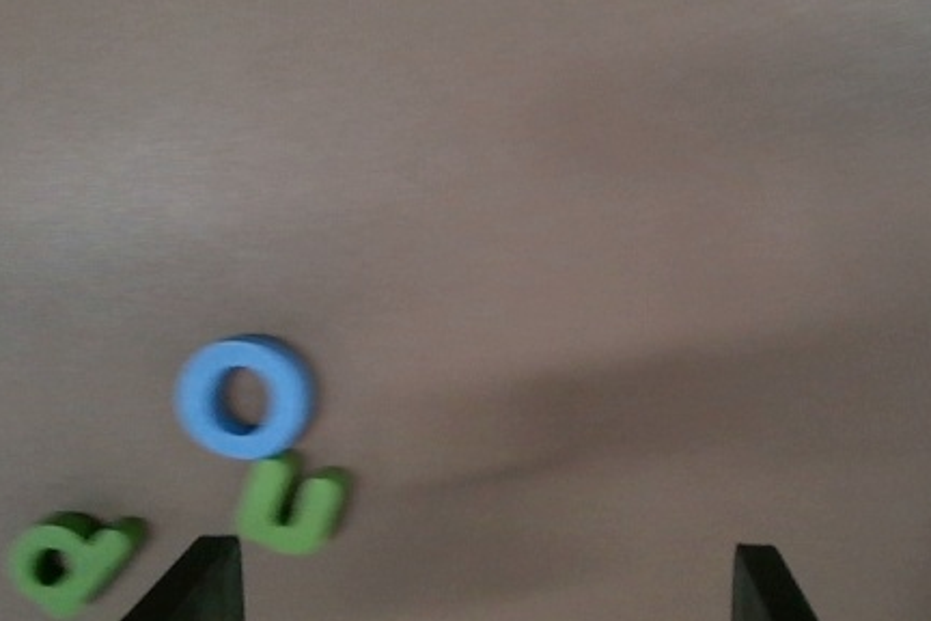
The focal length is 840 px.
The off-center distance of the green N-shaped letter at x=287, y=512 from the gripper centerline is 59 mm left.
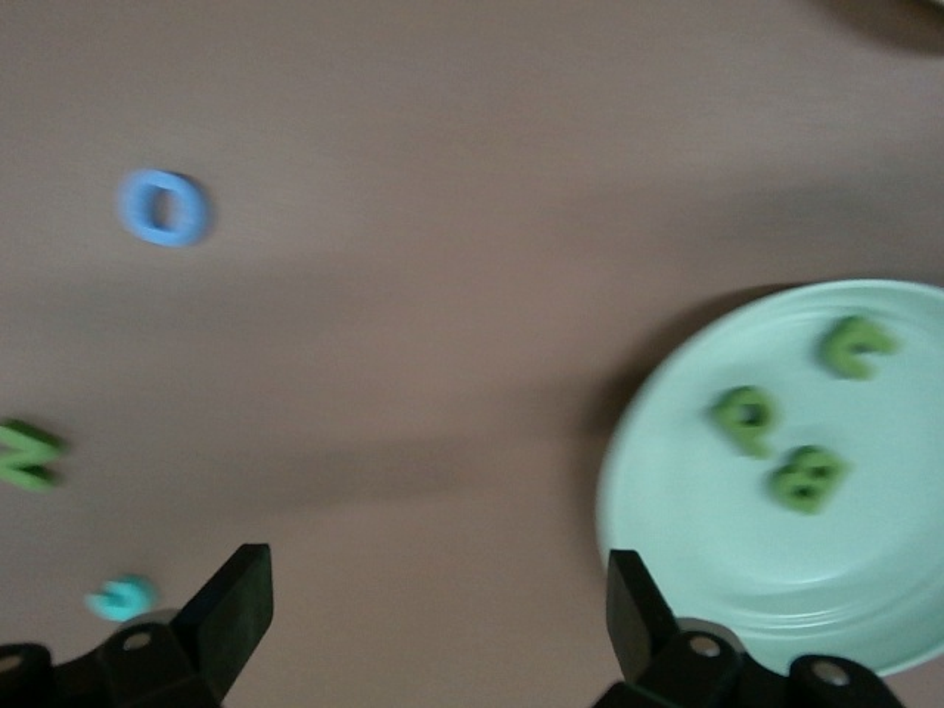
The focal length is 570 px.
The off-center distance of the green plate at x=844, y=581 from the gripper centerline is 191 mm right.
